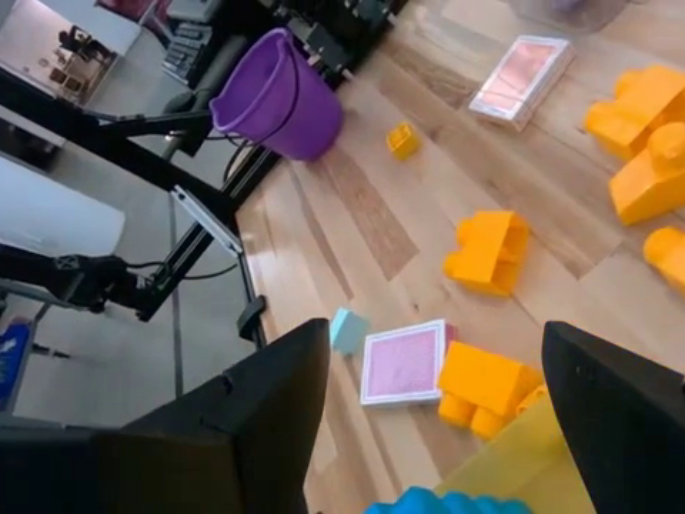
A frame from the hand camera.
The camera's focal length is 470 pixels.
Question: Sweeping the small blue hollow block @ <347, 326> closer to the yellow block @ <658, 94>: fingers go on which side of the small blue hollow block @ <347, 326>, right or left, in the camera view?
Answer: left

Question: After turning the picture upside down, would the small blue hollow block @ <347, 326> end up nearer the bottom edge than the yellow block @ <658, 94>?
Answer: no

Question: Suppose a camera move to centre the yellow block @ <658, 94> is too small. Which side of centre will the yellow block @ <658, 94> still be on, right or left?
Answer: right

